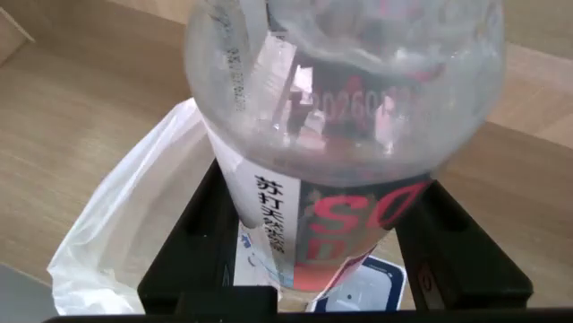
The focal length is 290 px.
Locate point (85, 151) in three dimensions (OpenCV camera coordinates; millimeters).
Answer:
(-302, -16, 435)

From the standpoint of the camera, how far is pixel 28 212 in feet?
1.304

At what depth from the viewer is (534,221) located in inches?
17.24

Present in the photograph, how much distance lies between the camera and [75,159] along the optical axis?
429 mm

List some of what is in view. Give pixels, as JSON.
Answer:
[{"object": "scanner", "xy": [354, 296]}]

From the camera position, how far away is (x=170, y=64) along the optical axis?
19.65 inches

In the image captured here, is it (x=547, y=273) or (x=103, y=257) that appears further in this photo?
(x=547, y=273)

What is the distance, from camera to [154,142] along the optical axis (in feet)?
1.124

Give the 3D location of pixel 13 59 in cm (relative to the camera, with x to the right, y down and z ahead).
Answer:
(-46.5, -17.4, 49.3)

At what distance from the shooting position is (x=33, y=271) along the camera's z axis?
37.0 cm

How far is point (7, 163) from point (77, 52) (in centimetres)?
21.3

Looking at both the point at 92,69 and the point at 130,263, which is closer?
the point at 130,263

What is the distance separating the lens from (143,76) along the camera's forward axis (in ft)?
1.602

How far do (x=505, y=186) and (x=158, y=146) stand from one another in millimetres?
507

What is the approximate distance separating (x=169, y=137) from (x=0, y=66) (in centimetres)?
39.0

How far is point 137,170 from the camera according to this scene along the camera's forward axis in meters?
0.342

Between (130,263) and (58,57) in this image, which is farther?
(58,57)

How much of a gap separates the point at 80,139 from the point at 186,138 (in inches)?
8.25
